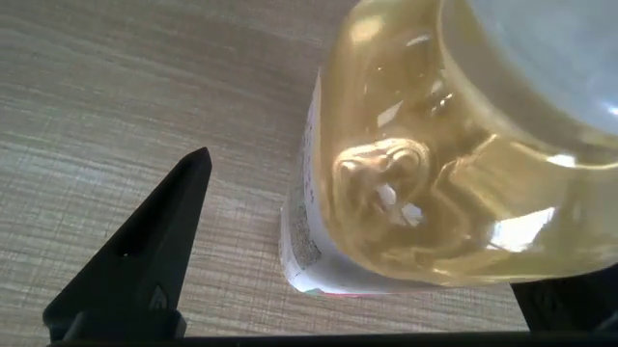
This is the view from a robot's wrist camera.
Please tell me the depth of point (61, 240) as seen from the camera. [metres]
0.170 metres

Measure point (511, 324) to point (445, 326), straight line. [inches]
1.9 inches

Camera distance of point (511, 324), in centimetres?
20.4 centimetres

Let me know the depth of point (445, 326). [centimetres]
19.5 centimetres

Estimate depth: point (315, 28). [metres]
0.248 metres

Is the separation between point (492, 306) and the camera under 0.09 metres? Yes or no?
no

